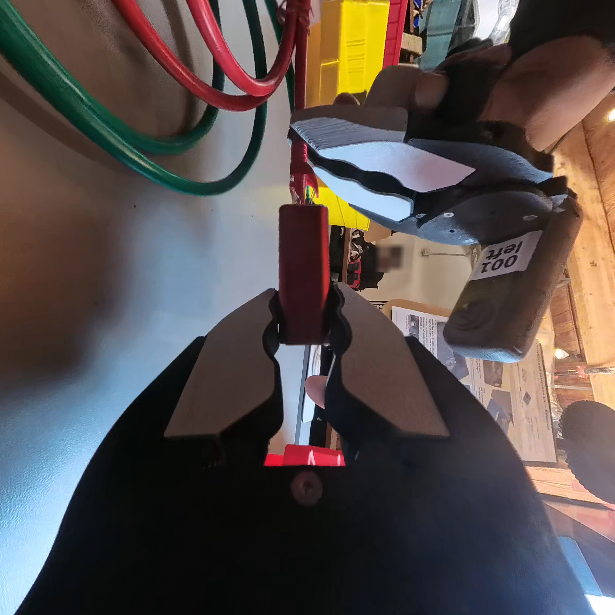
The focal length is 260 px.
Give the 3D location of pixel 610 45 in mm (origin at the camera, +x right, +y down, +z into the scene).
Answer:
(147, -127, 125)

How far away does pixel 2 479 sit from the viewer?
0.217 feet

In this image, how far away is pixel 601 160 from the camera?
2954 mm

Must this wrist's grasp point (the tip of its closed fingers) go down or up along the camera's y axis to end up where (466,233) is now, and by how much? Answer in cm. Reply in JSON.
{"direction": "up", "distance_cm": 4.2}

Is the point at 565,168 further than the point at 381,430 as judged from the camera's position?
Yes

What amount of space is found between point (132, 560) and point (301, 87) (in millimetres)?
176

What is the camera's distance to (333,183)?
154mm

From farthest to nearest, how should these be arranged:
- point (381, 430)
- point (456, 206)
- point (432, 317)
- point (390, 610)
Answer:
point (432, 317)
point (456, 206)
point (381, 430)
point (390, 610)

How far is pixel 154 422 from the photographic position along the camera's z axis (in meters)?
0.07

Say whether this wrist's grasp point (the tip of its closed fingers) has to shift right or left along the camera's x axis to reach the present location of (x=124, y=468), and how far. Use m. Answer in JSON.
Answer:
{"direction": "left", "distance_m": 0.039}

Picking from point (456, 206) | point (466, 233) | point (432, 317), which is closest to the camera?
point (456, 206)

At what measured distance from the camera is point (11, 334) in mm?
66

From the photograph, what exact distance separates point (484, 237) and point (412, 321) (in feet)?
1.35

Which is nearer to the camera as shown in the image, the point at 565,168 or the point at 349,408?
the point at 349,408

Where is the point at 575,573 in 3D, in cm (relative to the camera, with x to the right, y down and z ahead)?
(40.3, 40.0, 38.8)

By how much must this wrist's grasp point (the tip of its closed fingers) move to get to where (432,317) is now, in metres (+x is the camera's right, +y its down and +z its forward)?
(0.282, 0.032, 0.436)

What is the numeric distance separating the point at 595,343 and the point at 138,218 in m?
3.77

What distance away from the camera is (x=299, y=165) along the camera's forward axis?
0.13m

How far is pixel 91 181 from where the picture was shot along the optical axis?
83 mm

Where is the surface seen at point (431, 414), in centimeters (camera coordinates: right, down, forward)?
(3.2, 2.8, 6.7)

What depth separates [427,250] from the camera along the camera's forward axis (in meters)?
4.99

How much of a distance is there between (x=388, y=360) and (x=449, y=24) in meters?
6.90

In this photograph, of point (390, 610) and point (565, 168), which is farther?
point (565, 168)

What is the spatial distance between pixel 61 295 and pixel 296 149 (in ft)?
0.39

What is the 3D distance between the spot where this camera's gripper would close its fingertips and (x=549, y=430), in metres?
0.78

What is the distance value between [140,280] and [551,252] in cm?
20.8

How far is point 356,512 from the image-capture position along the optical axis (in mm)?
46
